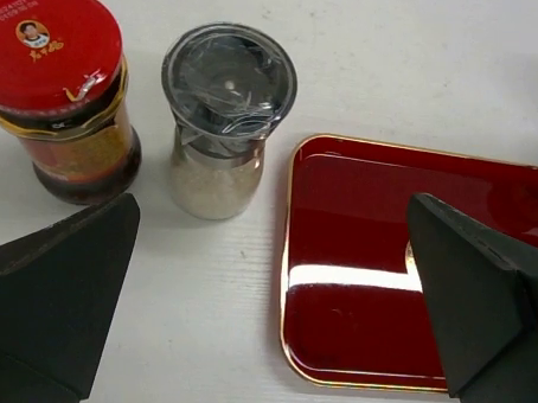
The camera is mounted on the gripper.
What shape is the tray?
It looks rectangular with rounded corners.
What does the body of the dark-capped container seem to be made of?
It seems to be made of clear glass or plastic.
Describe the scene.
A jar with a red lid and a clear container with a dark cap stand on a white surface. To their right lies a shiny dark red tray with a gold edge. Two dark gripper fingers reach in from the left and right sides.
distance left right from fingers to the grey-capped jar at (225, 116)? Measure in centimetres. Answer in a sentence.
I need to move sideways to line up with the grey-capped jar at (225, 116), and the move is 2.1cm left.
